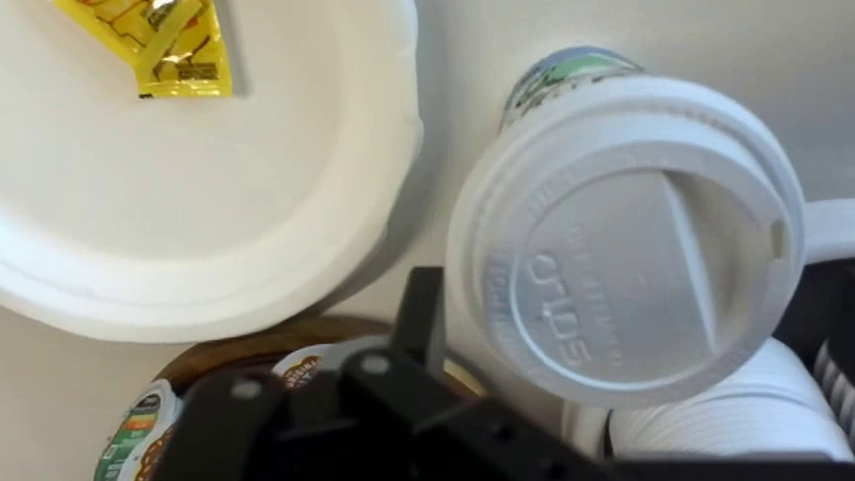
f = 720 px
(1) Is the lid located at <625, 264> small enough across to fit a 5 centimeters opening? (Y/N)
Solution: N
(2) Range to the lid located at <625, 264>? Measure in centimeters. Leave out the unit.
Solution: 16.7
